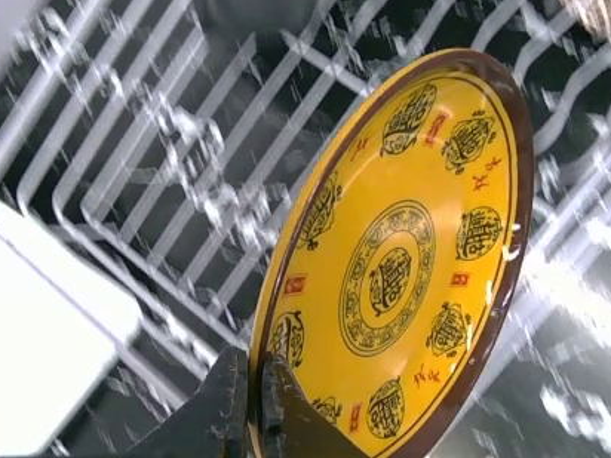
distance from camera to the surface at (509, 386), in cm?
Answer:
37.5
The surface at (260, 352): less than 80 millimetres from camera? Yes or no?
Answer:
no
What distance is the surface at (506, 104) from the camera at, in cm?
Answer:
19.7
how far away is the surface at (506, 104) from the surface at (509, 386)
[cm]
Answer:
23.8
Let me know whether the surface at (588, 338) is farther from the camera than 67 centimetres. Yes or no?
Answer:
no
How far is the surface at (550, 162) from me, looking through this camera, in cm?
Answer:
38.4
